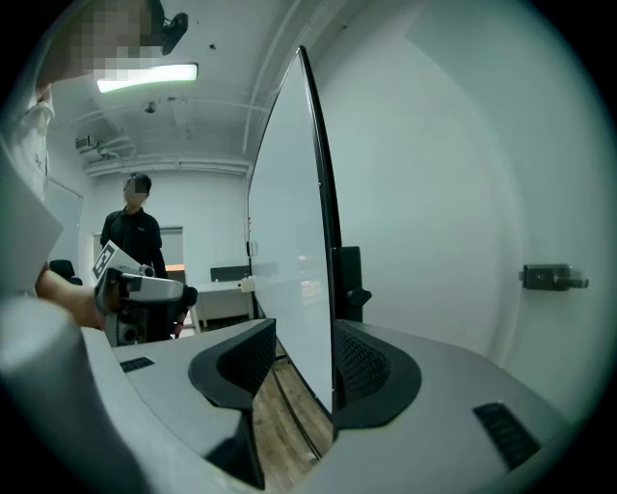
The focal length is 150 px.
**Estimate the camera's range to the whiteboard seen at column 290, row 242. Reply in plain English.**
It's 306 mm away.

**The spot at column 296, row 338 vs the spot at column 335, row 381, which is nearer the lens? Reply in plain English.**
It looks like the spot at column 335, row 381 is nearer.

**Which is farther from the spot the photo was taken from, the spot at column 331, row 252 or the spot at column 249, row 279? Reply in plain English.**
The farther one is the spot at column 249, row 279.

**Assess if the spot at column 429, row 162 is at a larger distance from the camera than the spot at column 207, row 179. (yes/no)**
No.

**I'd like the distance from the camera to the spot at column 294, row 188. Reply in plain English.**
Roughly 269 mm.

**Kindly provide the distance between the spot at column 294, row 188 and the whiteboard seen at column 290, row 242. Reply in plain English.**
Looks like 110 mm.

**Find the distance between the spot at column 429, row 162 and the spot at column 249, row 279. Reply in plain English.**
I'd say 1388 mm.

